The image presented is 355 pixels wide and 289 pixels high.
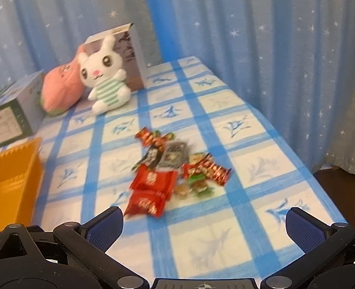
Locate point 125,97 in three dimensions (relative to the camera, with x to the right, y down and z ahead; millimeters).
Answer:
(-132, -119, 631)

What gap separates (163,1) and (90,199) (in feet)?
2.301

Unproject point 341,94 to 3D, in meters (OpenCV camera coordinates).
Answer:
(0.708, -0.224, 0.923)

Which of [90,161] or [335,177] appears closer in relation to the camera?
[90,161]

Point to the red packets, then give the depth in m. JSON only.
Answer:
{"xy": [151, 188], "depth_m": 0.387}

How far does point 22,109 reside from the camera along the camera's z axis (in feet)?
2.071

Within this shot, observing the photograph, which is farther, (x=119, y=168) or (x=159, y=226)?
(x=119, y=168)

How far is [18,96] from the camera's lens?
2.025ft

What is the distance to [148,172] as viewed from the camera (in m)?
0.396

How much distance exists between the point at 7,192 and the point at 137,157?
0.332 meters

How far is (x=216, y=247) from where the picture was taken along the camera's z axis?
0.973 feet

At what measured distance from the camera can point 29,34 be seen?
866 mm

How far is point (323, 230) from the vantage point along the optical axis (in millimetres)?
84

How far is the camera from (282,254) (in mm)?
263

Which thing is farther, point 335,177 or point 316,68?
point 335,177

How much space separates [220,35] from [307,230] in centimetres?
83.2

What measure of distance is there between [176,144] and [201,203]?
13.2 centimetres

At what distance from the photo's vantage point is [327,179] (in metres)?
1.200
